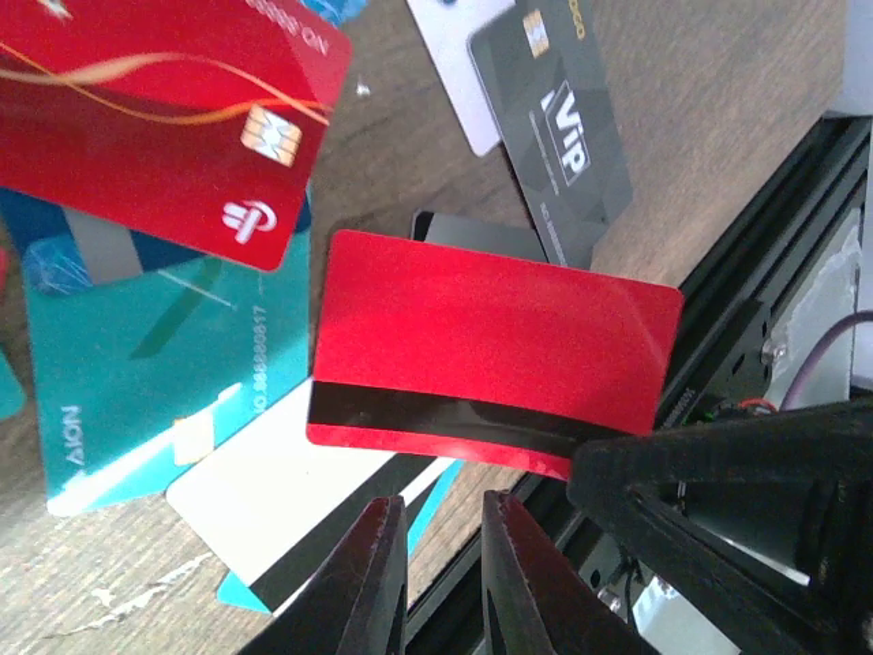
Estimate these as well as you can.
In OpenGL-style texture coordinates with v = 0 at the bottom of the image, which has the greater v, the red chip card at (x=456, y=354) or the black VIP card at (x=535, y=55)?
the black VIP card

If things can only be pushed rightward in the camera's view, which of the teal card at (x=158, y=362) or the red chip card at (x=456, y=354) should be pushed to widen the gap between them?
the red chip card

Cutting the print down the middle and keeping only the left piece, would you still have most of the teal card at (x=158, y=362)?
yes

